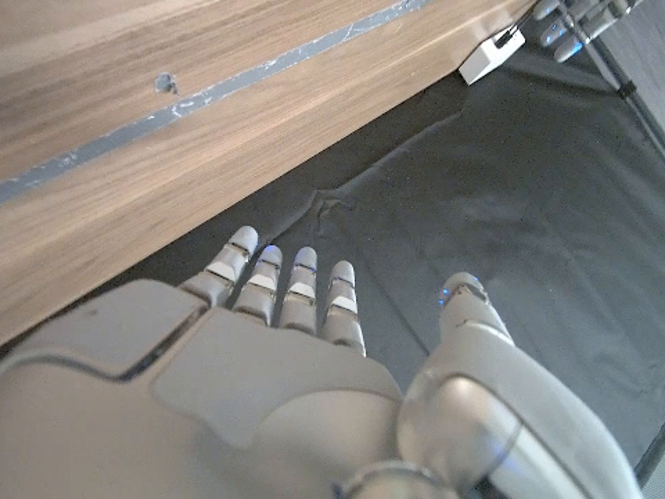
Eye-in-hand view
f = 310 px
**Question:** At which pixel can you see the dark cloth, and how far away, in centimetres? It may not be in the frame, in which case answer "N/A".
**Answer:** (499, 182), 66 cm

